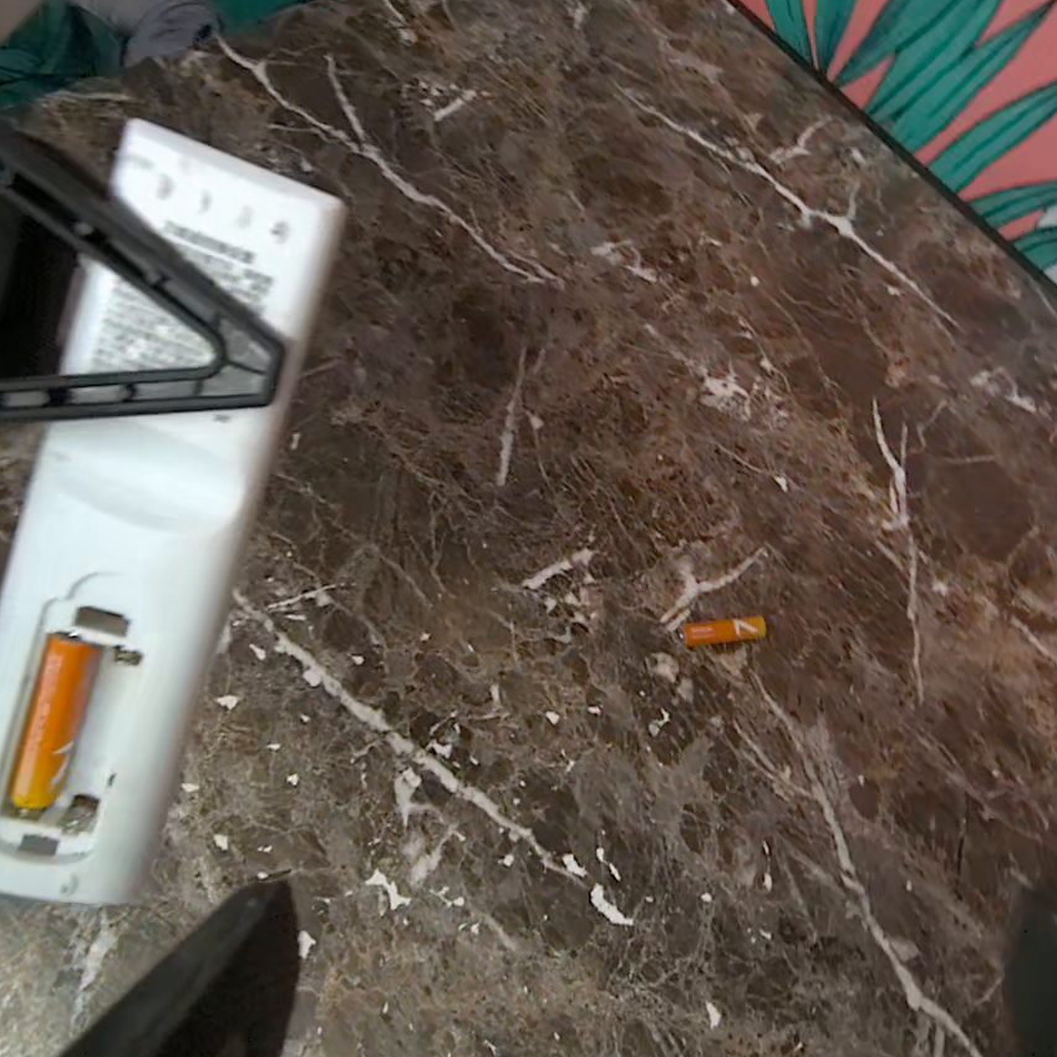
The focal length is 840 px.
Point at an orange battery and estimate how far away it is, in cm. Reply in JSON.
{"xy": [62, 686], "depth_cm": 20.2}
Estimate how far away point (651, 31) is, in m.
0.639
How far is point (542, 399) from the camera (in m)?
0.475
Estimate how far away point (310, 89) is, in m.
0.557
